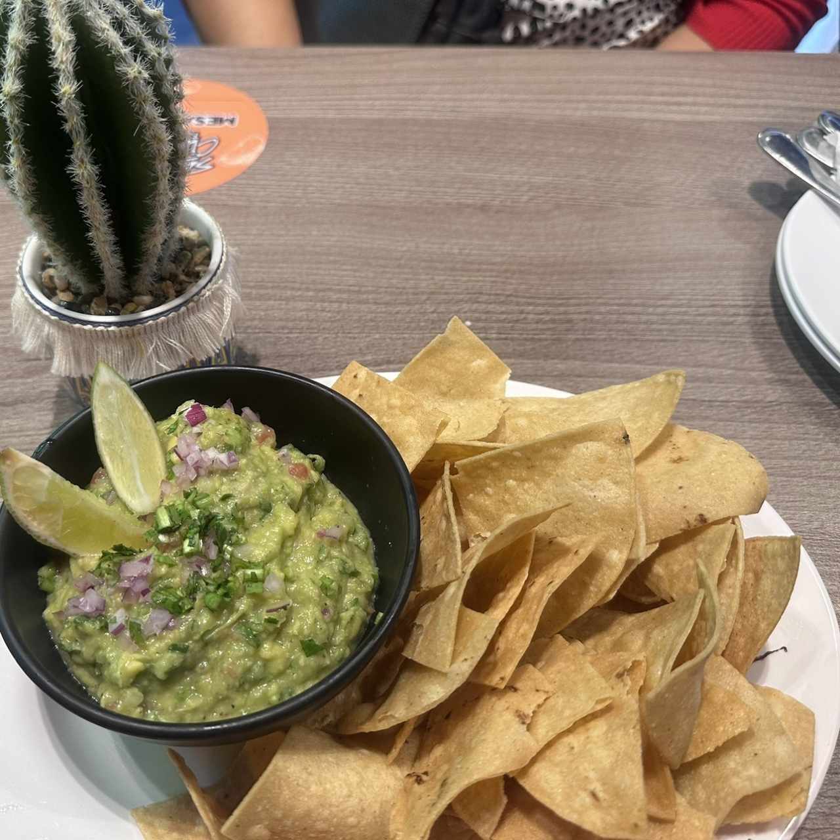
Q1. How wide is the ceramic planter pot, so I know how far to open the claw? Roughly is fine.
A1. 4 inches

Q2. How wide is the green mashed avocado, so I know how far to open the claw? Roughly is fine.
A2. 4 inches

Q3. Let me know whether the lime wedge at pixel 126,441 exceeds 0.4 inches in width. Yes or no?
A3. yes

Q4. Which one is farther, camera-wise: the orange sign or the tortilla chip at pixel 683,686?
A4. the orange sign

